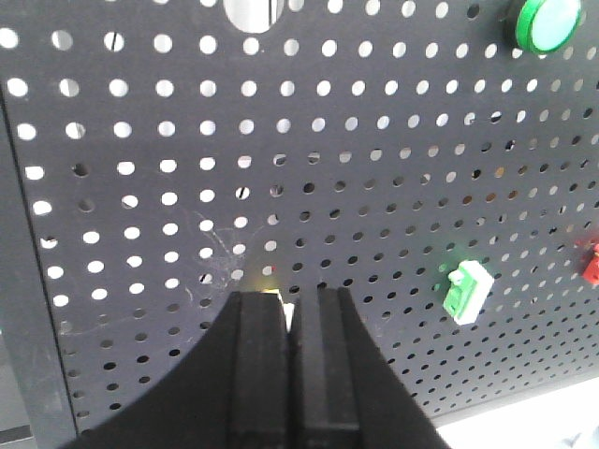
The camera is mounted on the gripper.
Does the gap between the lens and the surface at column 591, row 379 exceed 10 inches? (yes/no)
Yes

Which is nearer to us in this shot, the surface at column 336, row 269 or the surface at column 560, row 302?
The surface at column 336, row 269

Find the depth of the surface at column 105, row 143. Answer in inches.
7.3 inches

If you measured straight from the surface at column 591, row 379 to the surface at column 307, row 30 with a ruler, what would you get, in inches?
18.8 inches

